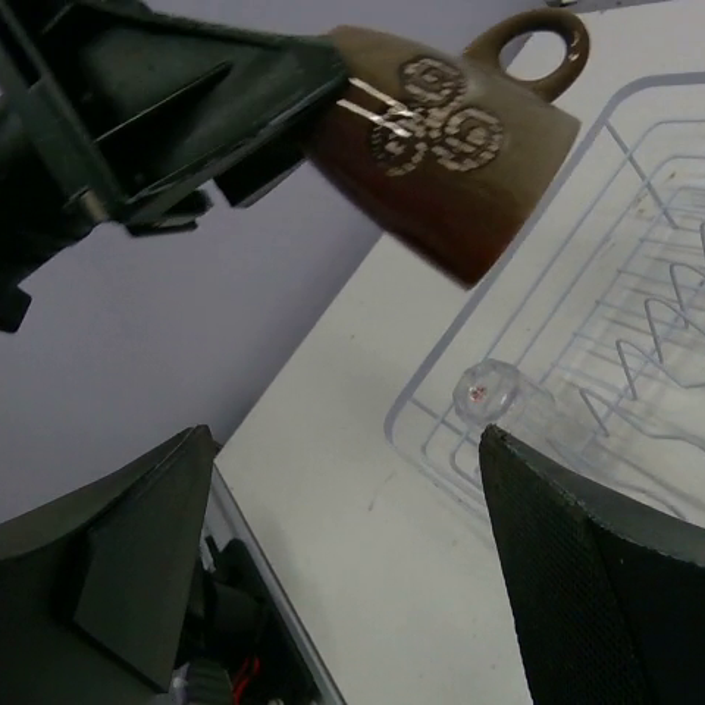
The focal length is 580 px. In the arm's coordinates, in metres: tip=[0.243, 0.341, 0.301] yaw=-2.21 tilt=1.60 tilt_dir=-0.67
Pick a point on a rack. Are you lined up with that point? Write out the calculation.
Rack: at (657, 319)
Going straight down, the gripper lands at: (684, 662)
Offset right in the image ≈ 0.064 m (measured in the arm's xy plane; from this camera angle, the point appears left of the landing spot)
Offset up in the image ≈ 0.219 m
Image right, in the arm's axes = (cos(yaw), sin(yaw)) = (cos(-2.21), sin(-2.21)) = (-0.597, -0.803)
Image up, in the arm's axes = (-sin(yaw), cos(yaw)) = (0.803, -0.597)
Move = offset right × image right + offset up × image up = 0.064 × (-0.597, -0.803) + 0.219 × (0.803, -0.597) = (0.138, -0.182) m
Target = tip + move = (0.243, 0.341) + (0.138, -0.182) = (0.381, 0.159) m
Length of the move = √(0.138² + (-0.182)²) = 0.228 m
Lined up (within 0.02 m)? 0.228 ≥ 0.02, so no
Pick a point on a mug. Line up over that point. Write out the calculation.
Mug: at (445, 146)
Going straight down, the gripper lands at: (684, 662)
Offset right in the image ≈ 0.048 m (measured in the arm's xy plane; from this camera angle, the point appears left of the landing spot)
Offset up in the image ≈ 0.080 m
Image right, in the arm's axes = (cos(yaw), sin(yaw)) = (cos(-2.21), sin(-2.21)) = (-0.597, -0.803)
Image up, in the arm's axes = (-sin(yaw), cos(yaw)) = (0.803, -0.597)
Move = offset right × image right + offset up × image up = 0.048 × (-0.597, -0.803) + 0.080 × (0.803, -0.597) = (0.036, -0.086) m
Target = tip + move = (0.243, 0.341) + (0.036, -0.086) = (0.279, 0.255) m
Length of the move = √(0.036² + (-0.086)²) = 0.093 m
Already lined up (within 0.02 m)? 0.093 ≥ 0.02, so no
